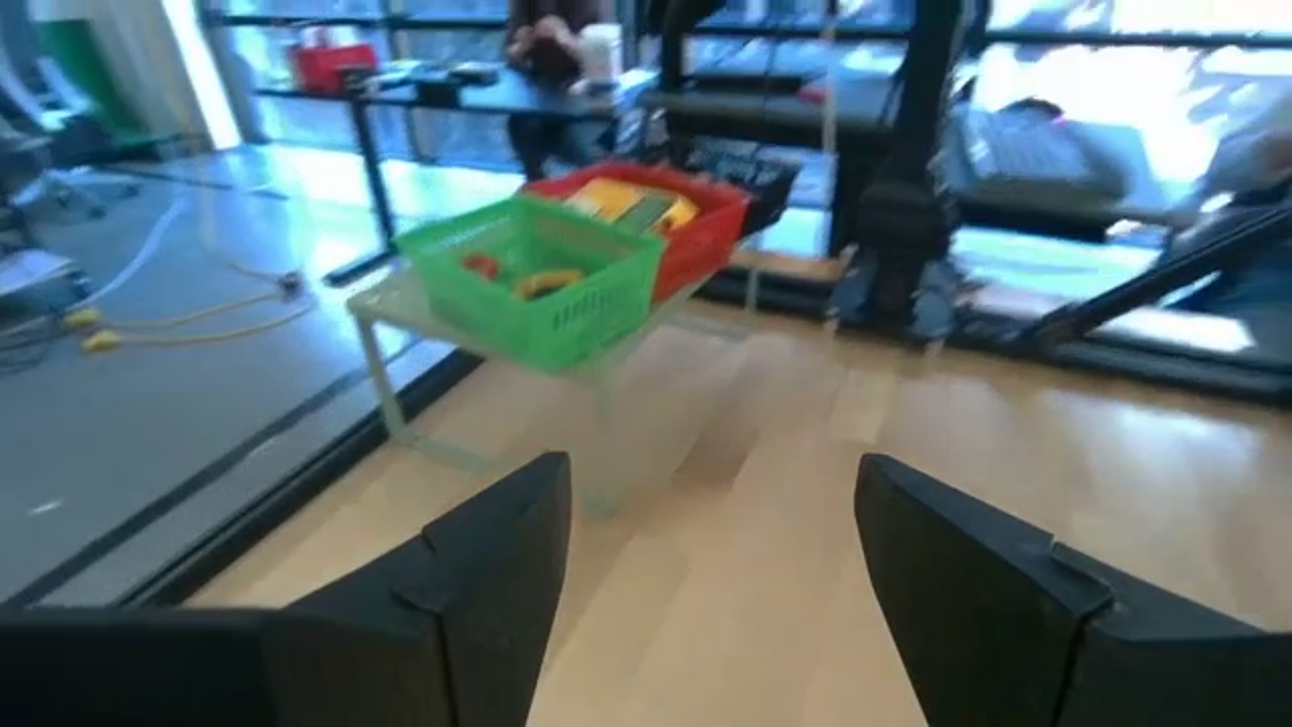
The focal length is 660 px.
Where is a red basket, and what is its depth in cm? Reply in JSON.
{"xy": [701, 241], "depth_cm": 47.2}
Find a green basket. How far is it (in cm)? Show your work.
Pixel: (535, 235)
Endpoints: (400, 235), (644, 319)
Span in pixels = √((644 - 400)² + (319 - 235)²) = 258 px
Actual span ≈ 17.4 cm
Distance = focal length × actual span / span in pixels = 660 × 17.4 / 258 = 44.5 cm
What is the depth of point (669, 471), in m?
0.525
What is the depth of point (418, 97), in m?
2.232
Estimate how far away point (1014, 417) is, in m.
0.579
